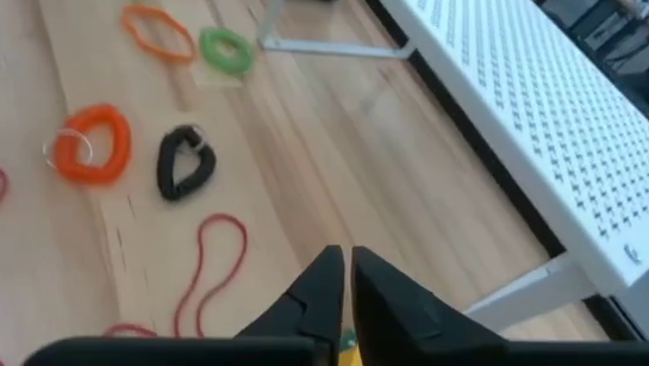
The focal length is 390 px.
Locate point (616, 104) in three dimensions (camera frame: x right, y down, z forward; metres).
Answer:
(0.231, -0.062, 0.310)

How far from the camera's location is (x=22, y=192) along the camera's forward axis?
0.206 meters

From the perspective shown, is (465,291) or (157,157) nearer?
(157,157)

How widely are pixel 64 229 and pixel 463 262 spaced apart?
0.961 feet

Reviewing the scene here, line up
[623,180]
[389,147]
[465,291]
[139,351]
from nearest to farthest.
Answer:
[139,351] → [623,180] → [465,291] → [389,147]

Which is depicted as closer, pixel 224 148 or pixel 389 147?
pixel 224 148

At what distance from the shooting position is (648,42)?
2271 millimetres

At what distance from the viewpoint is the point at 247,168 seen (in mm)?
285

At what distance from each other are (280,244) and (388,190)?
0.123m

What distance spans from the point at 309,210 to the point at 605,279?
182 mm

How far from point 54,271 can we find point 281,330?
187 millimetres

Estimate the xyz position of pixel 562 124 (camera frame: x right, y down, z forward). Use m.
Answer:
(0.144, -0.035, 0.236)

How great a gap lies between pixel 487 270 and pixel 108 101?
0.331 m

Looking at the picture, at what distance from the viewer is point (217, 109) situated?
30.5 centimetres

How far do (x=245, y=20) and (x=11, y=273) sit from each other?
303 millimetres

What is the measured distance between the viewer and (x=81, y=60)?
274mm

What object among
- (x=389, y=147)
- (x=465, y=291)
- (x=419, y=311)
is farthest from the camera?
(x=389, y=147)

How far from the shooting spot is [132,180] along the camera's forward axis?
23.9 centimetres

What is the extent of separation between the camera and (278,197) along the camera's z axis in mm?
283

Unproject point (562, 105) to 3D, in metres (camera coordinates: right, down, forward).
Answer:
(0.156, -0.050, 0.256)

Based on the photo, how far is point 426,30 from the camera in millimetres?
226

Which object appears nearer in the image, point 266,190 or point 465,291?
point 266,190

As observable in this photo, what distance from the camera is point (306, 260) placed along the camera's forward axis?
263 mm
